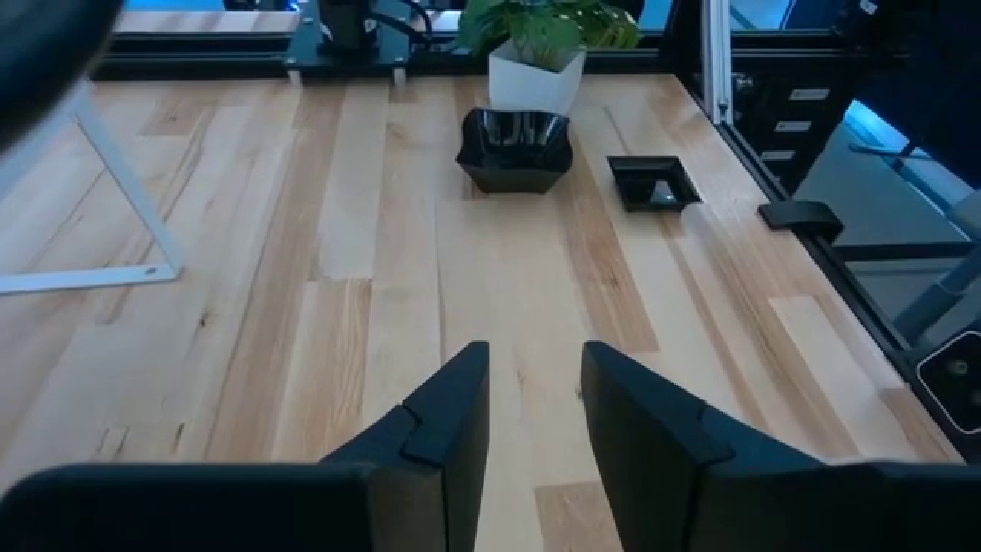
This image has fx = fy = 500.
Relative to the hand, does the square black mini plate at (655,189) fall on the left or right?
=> right
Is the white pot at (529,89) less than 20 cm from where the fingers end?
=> no
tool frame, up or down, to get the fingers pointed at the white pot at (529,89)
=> up
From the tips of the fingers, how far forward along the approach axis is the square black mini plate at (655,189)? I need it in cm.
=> 31.0
